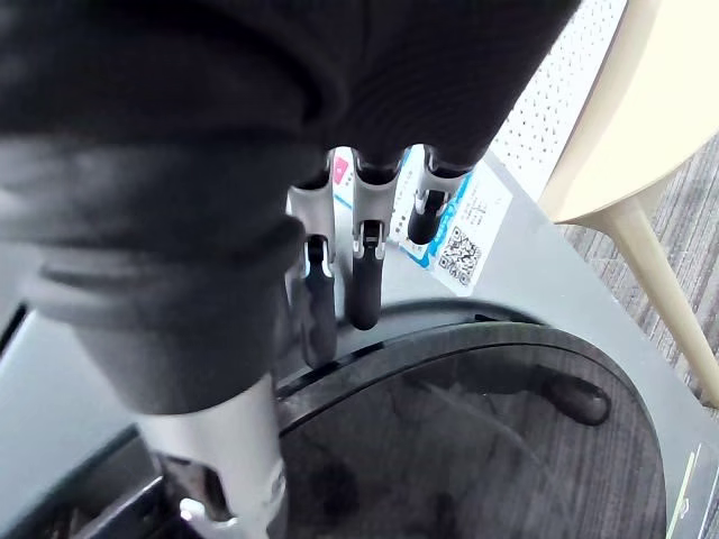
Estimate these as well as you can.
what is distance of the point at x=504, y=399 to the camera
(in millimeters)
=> 174 millimeters.
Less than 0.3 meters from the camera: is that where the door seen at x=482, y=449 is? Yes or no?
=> Yes.
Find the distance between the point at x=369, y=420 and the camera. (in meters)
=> 0.138 meters.
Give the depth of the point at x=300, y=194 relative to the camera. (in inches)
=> 4.4 inches.
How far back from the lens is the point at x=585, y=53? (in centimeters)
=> 30.1 centimeters.
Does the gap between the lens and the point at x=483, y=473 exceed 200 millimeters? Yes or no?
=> No.
